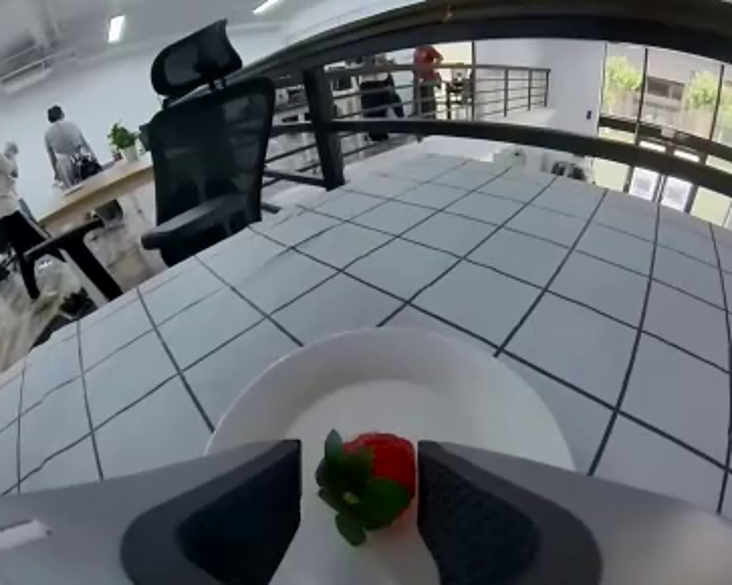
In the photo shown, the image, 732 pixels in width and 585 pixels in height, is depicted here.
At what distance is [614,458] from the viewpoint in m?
0.101

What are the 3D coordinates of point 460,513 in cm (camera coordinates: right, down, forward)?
(2.8, 6.5, 7.6)

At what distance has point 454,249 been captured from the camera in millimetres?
244

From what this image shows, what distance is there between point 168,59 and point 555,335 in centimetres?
116.5

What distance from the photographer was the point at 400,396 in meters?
0.143

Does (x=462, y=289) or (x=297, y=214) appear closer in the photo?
(x=462, y=289)

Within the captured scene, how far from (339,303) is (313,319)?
0.072ft

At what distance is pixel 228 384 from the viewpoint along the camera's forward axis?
16.3 cm

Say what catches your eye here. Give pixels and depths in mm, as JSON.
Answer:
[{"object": "round white plate", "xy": [464, 366], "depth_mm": 143}]

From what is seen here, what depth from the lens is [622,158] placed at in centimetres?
36.1

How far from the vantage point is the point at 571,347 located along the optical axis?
15.1 cm

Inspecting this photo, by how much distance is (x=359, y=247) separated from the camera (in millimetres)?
266

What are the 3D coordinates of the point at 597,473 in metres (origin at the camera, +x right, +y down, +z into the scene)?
(0.097, 0.076, 0.099)

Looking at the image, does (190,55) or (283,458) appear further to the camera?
(190,55)

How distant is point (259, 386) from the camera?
143 millimetres

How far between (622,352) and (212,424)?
0.228 m

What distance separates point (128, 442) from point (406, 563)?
154mm

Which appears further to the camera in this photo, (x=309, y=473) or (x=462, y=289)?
(x=462, y=289)
